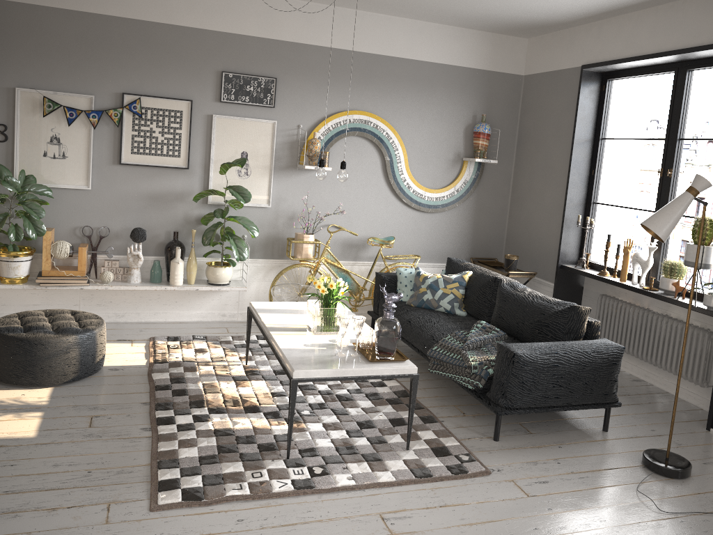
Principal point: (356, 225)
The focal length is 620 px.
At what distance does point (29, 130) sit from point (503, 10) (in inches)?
162

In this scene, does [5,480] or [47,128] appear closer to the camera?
[5,480]

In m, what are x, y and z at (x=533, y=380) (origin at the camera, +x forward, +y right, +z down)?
(3.66, 1.05, 0.92)

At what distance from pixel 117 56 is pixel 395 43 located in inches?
100

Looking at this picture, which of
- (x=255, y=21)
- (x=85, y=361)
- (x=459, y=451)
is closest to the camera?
(x=459, y=451)

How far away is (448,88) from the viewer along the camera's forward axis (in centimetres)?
622

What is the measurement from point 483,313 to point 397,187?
1.72 meters

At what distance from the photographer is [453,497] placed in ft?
10.1

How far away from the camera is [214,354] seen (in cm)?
477

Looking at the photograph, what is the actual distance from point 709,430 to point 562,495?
1.66 metres

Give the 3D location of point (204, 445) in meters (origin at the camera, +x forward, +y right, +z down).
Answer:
(3.33, -0.82, 1.19)

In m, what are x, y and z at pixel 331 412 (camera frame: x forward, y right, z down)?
(3.90, -0.16, 1.19)

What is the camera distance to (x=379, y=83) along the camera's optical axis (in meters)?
5.98

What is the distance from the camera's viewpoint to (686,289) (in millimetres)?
4669

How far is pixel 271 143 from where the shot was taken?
18.7ft

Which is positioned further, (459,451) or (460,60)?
(460,60)

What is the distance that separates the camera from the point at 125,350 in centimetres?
475

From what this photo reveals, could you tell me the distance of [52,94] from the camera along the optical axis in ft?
16.6

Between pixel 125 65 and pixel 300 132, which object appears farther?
pixel 300 132

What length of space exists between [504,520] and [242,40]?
4.36m

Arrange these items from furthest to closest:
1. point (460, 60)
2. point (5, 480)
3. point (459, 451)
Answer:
1. point (460, 60)
2. point (459, 451)
3. point (5, 480)

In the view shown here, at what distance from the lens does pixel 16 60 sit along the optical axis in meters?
4.96

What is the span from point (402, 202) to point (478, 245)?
1.01 m
